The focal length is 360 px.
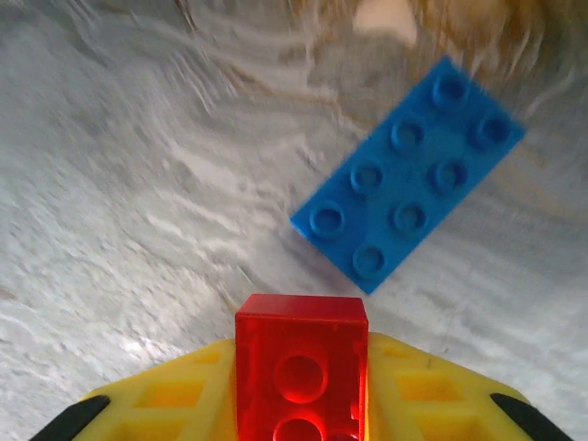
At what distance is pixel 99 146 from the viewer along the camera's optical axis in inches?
4.89

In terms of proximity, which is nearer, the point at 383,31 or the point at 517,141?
the point at 517,141

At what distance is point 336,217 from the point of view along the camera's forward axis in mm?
100

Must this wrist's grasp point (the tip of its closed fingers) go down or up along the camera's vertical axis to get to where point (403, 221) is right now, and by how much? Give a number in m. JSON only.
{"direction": "up", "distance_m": 0.035}

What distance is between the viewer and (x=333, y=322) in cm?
7.8

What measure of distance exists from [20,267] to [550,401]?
189 mm

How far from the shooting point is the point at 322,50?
11.9cm

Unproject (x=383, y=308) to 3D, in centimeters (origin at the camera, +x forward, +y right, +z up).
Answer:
(12.1, 3.0, -2.9)

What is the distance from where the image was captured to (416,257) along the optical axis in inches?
4.72

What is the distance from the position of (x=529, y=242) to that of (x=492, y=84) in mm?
53

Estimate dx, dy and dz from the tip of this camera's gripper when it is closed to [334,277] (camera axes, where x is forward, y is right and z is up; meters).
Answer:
(0.028, 0.012, 0.016)

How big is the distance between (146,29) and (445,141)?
105mm

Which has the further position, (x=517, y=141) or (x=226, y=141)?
(x=226, y=141)

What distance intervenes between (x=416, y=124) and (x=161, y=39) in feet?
0.296

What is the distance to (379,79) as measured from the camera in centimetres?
11.9

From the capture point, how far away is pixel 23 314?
0.127m

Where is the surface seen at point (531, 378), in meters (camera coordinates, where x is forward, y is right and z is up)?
(0.119, 0.079, -0.053)

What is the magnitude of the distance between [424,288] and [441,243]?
1.6 cm

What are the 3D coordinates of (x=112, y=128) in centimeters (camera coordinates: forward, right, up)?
(12.4, -6.3, 3.2)

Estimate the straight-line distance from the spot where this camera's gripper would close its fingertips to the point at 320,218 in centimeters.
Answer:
3.7

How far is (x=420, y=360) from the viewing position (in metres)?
0.076

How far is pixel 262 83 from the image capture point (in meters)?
0.121

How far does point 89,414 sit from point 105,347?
77mm

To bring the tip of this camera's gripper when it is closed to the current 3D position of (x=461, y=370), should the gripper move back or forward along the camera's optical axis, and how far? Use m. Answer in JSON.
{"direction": "back", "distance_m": 0.022}

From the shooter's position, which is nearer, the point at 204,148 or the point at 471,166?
the point at 471,166
